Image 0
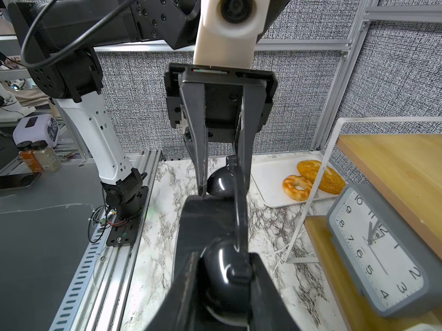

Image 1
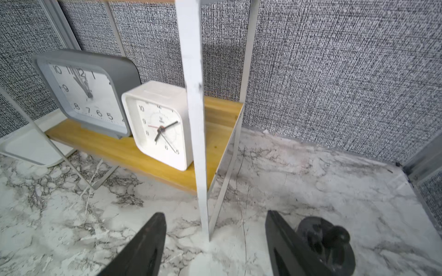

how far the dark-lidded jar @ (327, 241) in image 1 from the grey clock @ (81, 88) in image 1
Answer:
roughly 368 millimetres
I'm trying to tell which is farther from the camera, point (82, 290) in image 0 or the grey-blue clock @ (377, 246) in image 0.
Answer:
point (82, 290) in image 0
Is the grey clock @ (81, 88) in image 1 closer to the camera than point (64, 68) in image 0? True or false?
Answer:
true
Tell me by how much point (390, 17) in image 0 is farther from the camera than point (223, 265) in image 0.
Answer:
roughly 435 millimetres
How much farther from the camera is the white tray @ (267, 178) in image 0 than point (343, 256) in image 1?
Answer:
530 millimetres
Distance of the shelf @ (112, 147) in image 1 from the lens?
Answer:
roughly 230 millimetres
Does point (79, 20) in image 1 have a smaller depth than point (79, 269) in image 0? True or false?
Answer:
false
